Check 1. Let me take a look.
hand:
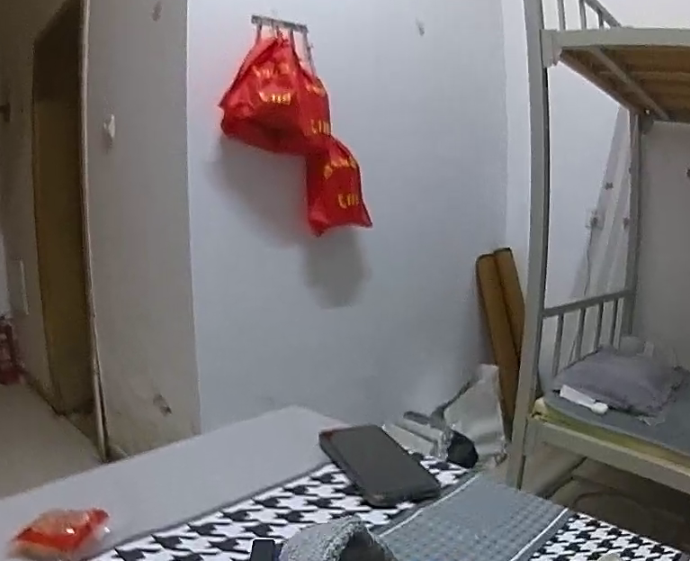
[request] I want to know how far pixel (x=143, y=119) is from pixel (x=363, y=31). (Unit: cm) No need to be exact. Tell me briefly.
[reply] Best guess: 79 centimetres.
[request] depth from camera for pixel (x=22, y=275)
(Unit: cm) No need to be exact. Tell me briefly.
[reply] Approximately 286 centimetres.
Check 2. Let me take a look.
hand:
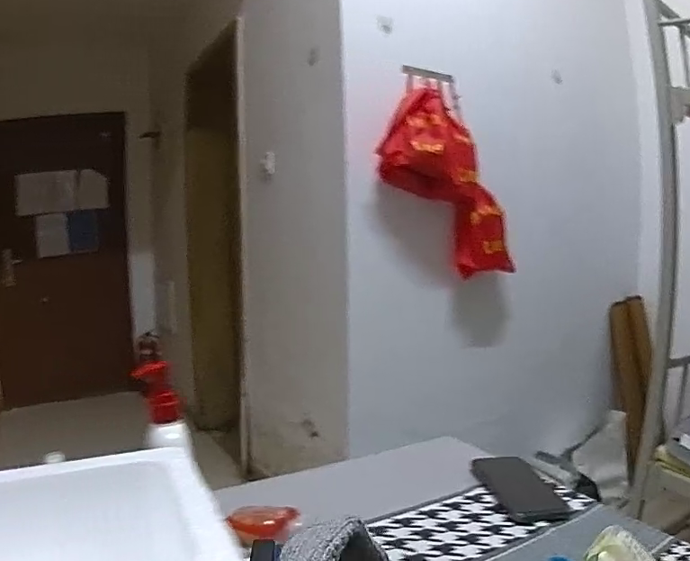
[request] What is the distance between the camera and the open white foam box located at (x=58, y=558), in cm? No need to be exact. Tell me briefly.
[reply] 30 centimetres, roughly.
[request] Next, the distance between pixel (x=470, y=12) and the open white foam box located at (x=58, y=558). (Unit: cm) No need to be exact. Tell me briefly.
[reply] About 196 centimetres.
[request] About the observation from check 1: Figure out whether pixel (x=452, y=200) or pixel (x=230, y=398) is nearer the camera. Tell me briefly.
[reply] Pixel (x=230, y=398) is in front.
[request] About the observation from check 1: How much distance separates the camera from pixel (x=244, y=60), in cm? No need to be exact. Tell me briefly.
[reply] 145 centimetres or so.
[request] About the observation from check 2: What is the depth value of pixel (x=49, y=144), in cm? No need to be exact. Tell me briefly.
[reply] It's about 340 centimetres away.
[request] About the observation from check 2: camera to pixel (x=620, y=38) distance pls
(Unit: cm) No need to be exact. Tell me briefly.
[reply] 224 centimetres.
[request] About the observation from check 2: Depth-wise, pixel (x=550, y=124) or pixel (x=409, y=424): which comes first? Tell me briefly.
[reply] I'd say pixel (x=409, y=424).
